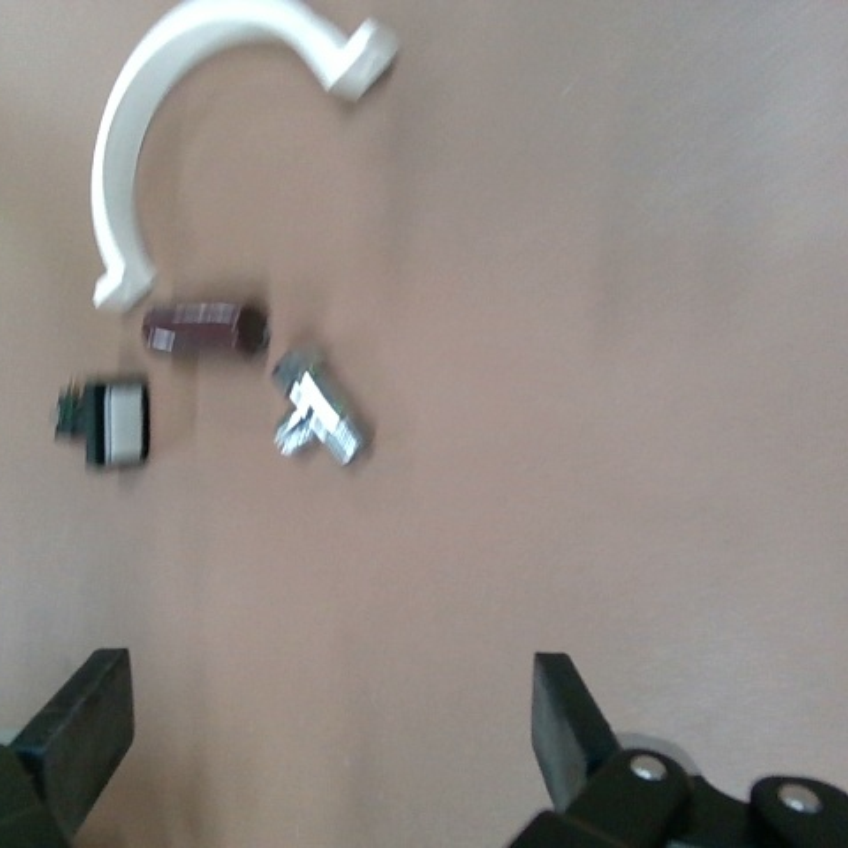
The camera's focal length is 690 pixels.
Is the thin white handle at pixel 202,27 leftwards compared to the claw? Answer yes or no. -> Yes.
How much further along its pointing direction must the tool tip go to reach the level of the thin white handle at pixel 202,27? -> About 198 millimetres.
